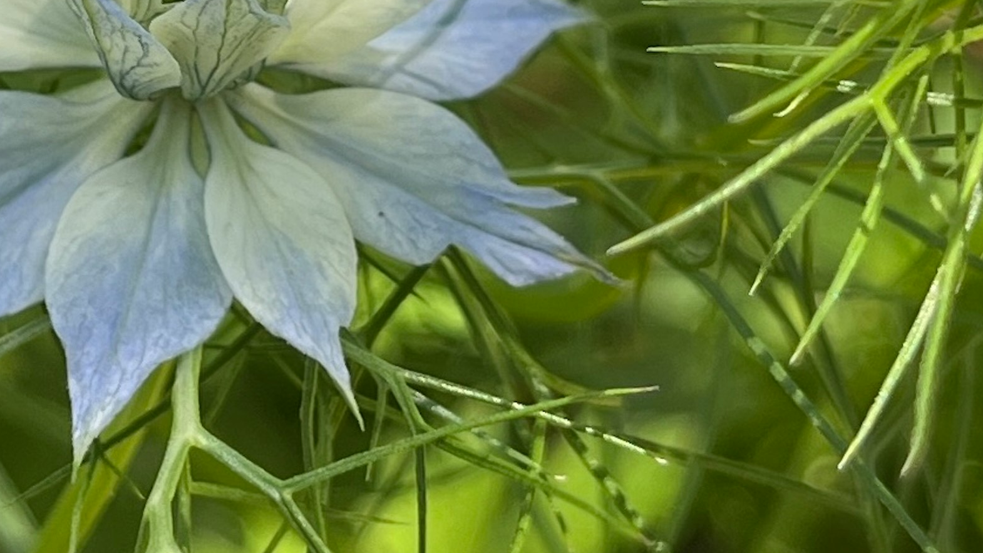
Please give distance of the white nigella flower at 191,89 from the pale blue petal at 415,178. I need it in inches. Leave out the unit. 0.5
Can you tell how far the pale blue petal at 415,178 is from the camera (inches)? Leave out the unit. 5.3
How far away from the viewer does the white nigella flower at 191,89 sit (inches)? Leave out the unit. 5.2
